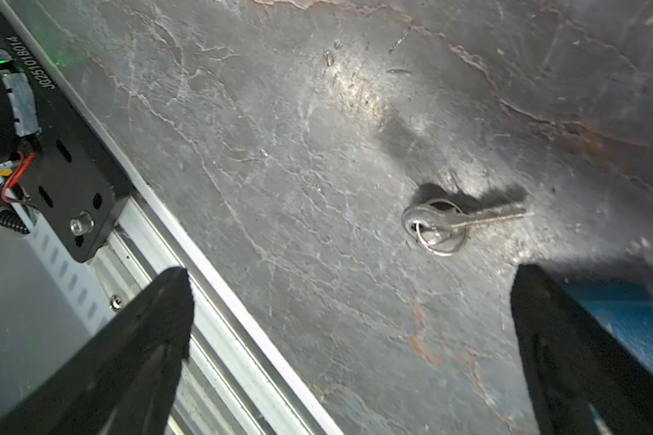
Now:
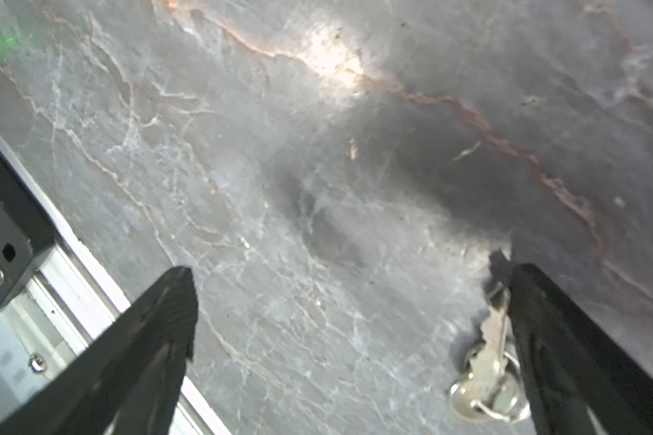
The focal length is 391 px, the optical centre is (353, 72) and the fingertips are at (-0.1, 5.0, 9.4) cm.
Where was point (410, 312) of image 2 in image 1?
[382, 178]
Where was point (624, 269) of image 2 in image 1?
[514, 102]
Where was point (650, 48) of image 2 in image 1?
out of view
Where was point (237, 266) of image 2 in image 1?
[260, 174]
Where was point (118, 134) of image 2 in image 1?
[174, 88]
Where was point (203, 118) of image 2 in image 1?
[230, 61]
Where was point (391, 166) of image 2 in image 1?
[355, 64]
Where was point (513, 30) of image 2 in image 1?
out of view
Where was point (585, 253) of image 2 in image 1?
[487, 97]
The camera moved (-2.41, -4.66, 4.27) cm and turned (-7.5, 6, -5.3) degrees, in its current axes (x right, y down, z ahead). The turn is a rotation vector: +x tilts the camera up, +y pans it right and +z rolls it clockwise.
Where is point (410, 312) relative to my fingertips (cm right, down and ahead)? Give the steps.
Same point in image 1: (382, 178)
Lens distortion: small
With the camera's turn undone = (382, 178) rotated by (7.5, -6, 5.3) degrees = (333, 125)
Shift in y = 125 − 312 = -187 px
Pixels from centre = 125 − 72 = 53 px
Depth = (focal length × move down − pixels from centre × move ahead) ÷ shift = (391 × (-4.66) − 53 × 4.27) ÷ (-187) = (-1822.06 − 226.31) ÷ (-187) = -2048.37 ÷ (-187) = 11.0 cm
Right of the camera ≈ 1.6 cm
Down from the camera ≈ 6.3 cm
From the fingertips = (right, down, depth) − fingertips = (1.6, 6.3, 11.0) − (-0.1, 5.0, 9.4) = (1.7, 1.3, 1.6) cm
Between the fingers? no
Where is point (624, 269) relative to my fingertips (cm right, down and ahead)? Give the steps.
Same point in image 1: (514, 102)
Lens distortion: small
With the camera's turn undone = (514, 102) rotated by (7.5, -6, 5.3) degrees = (466, 63)
Shift in y = 63 − 269 = -206 px
Pixels from centre = 63 − 72 = -9 px
Depth = (focal length × move down − pixels from centre × move ahead) ÷ shift = (391 × (-4.66) − (-9) × 4.27) ÷ (-206) = (-1822.06 − (-38.43)) ÷ (-206) = -1783.63 ÷ (-206) = 8.7 cm
Right of the camera ≈ 6.0 cm
Down from the camera ≈ 4.1 cm
From the fingertips = (right, down, depth) − fingertips = (6.0, 4.1, 8.7) − (-0.1, 5.0, 9.4) = (6.1, -0.9, -0.7) cm
Between the fingers? no
